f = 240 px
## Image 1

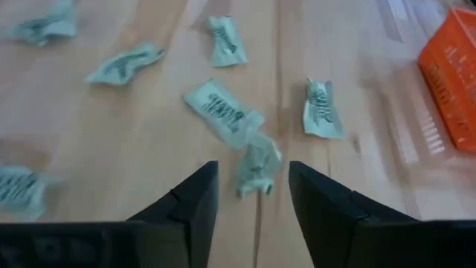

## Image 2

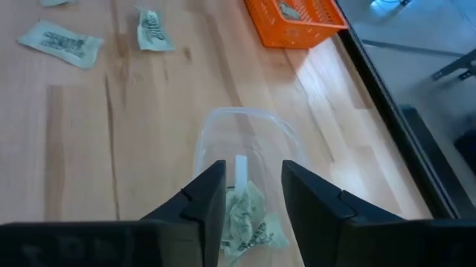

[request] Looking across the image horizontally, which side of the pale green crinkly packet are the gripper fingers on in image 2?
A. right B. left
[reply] A. right
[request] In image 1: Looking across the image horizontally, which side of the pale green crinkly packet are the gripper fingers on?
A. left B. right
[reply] B. right
